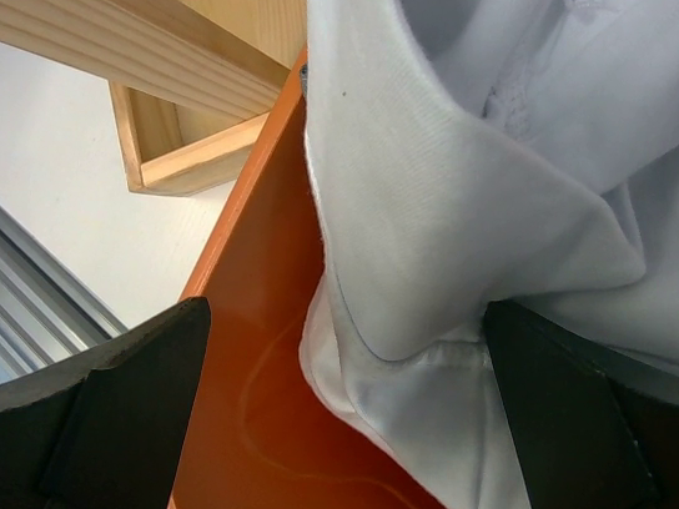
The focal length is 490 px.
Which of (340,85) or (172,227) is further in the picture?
(172,227)

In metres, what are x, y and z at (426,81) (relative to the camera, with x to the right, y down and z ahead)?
(0.014, -0.028, 0.079)

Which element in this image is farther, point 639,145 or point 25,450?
point 639,145

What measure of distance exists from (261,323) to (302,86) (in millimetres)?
106

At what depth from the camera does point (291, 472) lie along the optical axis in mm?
216

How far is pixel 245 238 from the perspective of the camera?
16.8 cm

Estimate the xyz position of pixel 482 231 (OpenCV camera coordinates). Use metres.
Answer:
(0.028, -0.005, 0.095)

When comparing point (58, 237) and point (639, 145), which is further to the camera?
point (58, 237)

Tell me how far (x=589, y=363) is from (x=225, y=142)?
0.256m

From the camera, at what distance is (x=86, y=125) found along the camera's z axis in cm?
42.5

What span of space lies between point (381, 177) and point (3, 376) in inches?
20.76

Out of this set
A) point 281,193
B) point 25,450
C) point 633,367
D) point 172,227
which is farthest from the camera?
point 172,227

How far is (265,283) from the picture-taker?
19.5 centimetres

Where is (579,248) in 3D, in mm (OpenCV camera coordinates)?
(50, -1, 101)

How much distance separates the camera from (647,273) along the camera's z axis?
0.338 feet

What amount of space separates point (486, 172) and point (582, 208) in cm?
2.3

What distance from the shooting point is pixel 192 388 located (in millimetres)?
137

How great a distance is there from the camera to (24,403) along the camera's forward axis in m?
0.073

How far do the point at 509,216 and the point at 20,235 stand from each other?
504 millimetres

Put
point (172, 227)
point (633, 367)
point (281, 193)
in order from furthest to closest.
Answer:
point (172, 227) > point (281, 193) > point (633, 367)

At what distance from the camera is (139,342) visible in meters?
0.107

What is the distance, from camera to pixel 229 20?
13.91 inches

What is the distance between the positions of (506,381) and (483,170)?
0.233 ft
